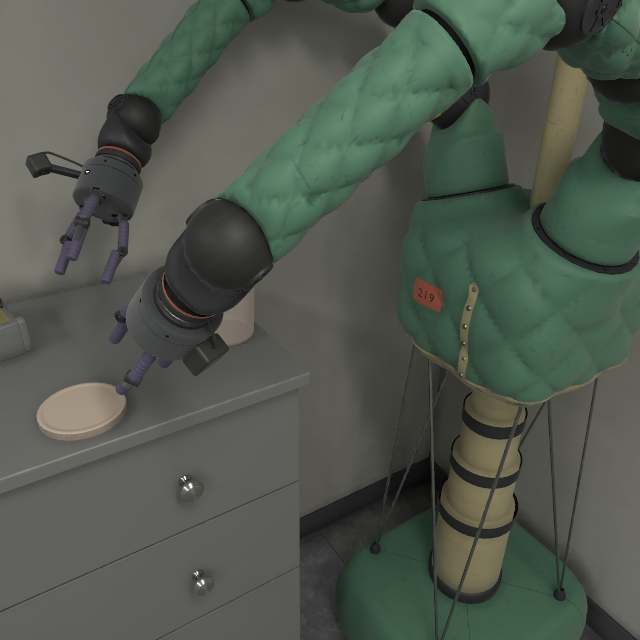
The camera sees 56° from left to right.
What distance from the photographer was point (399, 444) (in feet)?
6.129

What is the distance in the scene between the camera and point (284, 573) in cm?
106.3

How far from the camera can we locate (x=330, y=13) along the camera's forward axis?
1147 mm

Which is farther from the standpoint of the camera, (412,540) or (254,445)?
(412,540)

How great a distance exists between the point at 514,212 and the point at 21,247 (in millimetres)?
834

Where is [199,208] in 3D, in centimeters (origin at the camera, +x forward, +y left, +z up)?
(48.9, 9.8, 9.1)

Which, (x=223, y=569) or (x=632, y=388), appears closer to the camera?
(x=223, y=569)

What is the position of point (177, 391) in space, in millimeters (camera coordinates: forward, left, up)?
(822, 195, -98)

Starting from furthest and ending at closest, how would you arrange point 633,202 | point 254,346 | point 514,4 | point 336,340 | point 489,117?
1. point 336,340
2. point 489,117
3. point 254,346
4. point 633,202
5. point 514,4

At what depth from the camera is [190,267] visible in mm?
494

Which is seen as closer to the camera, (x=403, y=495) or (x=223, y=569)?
(x=223, y=569)

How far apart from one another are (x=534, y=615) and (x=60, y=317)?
3.917 ft

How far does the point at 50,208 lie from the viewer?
102.2 centimetres

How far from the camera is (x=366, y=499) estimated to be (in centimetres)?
188.0

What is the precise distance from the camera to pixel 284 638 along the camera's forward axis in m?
1.148

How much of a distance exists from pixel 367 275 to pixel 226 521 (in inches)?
29.65

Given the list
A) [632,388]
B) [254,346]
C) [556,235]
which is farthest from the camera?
[632,388]

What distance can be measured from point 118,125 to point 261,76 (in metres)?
0.387

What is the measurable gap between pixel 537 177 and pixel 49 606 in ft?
3.181

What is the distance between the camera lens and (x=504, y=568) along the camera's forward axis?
4.815 feet

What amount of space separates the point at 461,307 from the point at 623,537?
0.833 meters

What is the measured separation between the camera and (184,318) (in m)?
0.545

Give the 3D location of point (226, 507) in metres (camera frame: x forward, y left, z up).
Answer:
(0.908, 0.142, -0.284)
